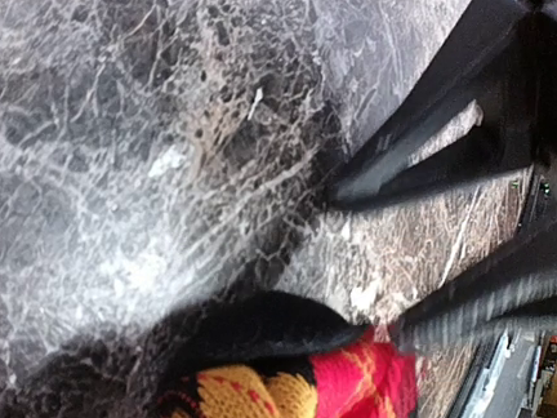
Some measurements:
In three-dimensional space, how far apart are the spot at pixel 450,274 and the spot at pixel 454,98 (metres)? I get 0.142 m.
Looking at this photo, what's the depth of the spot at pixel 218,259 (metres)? Estimated at 0.100 m.
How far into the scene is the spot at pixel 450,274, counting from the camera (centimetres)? Looks like 22.7 cm.
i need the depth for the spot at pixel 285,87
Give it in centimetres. The camera is 11.2 cm from the spot at pixel 285,87.
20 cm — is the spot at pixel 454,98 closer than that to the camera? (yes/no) yes
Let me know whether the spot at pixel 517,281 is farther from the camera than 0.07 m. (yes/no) yes
